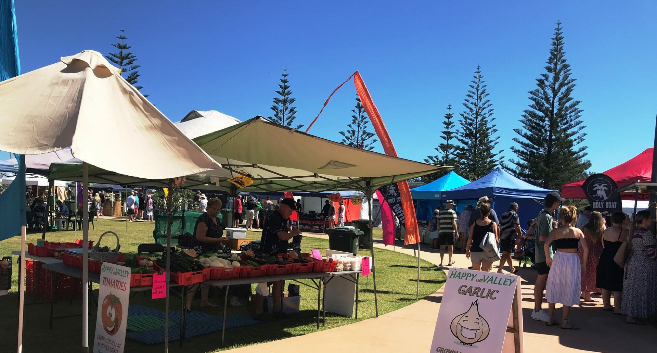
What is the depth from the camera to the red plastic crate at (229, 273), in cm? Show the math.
Edge pixels: (216, 269), (239, 268)
Physical span across the line of sight ~ 24.5 cm
Span in pixels = sqrt((239 - 216)**2 + (269 - 268)**2) = 23 px
Focal length ~ 470 px
Depth = focal length * physical span / span in pixels = 470 * 24.5 / 23 = 500.7 cm
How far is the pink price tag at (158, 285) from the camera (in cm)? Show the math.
Edge pixels: (156, 273), (156, 299)
Physical span across the line of sight ~ 22.4 cm
Span in pixels = 299 - 273 = 26 px
Depth = focal length * physical span / span in pixels = 470 * 22.4 / 26 = 404.9 cm
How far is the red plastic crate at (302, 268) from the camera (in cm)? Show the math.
Edge pixels: (292, 269), (312, 268)
Physical span across the line of sight ~ 24.1 cm
Span in pixels = sqrt((312 - 292)**2 + (269 - 268)**2) = 20 px
Depth = focal length * physical span / span in pixels = 470 * 24.1 / 20 = 566.4 cm
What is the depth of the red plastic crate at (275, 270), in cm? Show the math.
Edge pixels: (266, 270), (288, 269)
Physical span across the line of sight ~ 25.2 cm
Span in pixels = sqrt((288 - 266)**2 + (270 - 269)**2) = 22 px
Depth = focal length * physical span / span in pixels = 470 * 25.2 / 22 = 538.4 cm
